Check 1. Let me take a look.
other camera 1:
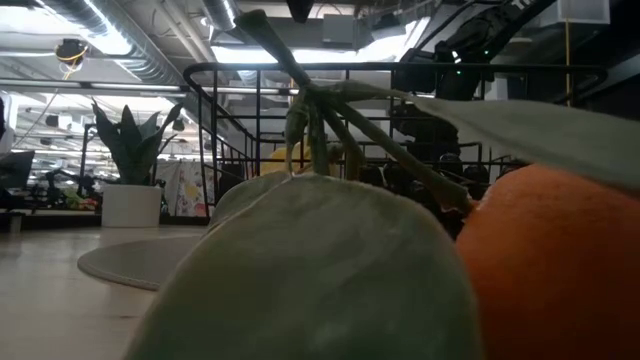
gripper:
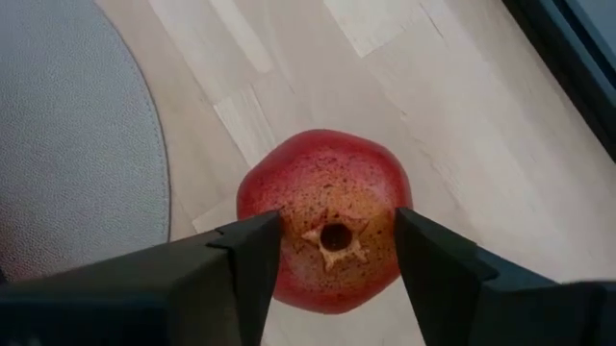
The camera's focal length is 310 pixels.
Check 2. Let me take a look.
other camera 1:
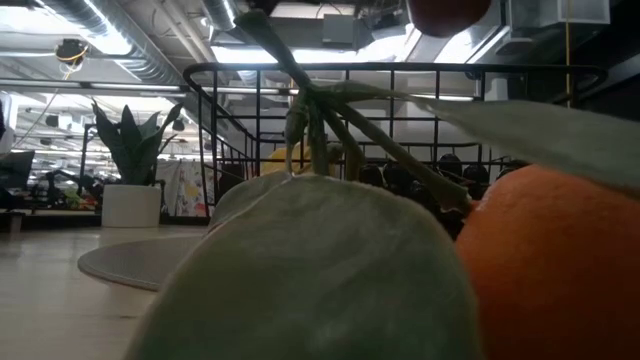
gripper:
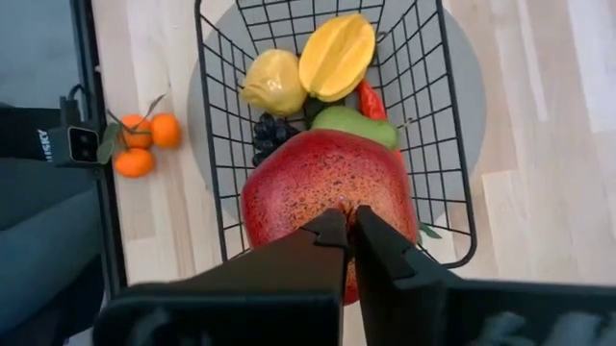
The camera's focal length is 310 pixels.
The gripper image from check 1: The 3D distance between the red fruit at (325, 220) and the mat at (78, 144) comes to 166 millimetres.
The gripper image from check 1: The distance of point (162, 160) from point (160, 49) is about 68 millimetres.
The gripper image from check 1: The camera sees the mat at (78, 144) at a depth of 181 millimetres.
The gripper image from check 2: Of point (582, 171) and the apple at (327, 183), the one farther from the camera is point (582, 171).
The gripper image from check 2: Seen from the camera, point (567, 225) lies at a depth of 373 millimetres.
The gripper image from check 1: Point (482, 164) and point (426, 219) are 113 millimetres apart.
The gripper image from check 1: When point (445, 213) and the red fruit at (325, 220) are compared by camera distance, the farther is point (445, 213).
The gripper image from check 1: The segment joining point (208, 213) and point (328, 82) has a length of 106 millimetres.
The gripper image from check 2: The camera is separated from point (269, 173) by 121 millimetres.
